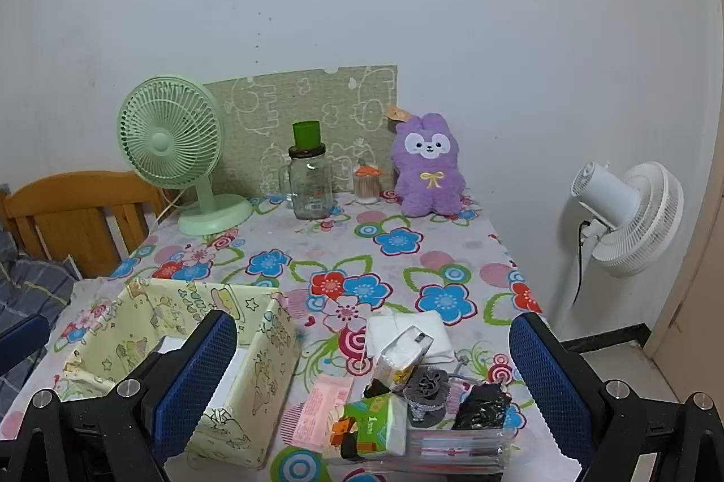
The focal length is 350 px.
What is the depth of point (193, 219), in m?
0.66
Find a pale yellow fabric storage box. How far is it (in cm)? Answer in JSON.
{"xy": [257, 356], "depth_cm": 25.6}
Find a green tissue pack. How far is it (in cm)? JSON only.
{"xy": [375, 424], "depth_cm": 23.5}
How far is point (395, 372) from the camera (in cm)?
25.2
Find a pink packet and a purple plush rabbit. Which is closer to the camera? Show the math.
Pink packet: at (319, 407), depth ≈ 29.6 cm
Purple plush rabbit: at (429, 170), depth ≈ 65.5 cm
Depths: 29.6 < 65.5
Answer: pink packet
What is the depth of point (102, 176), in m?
0.73
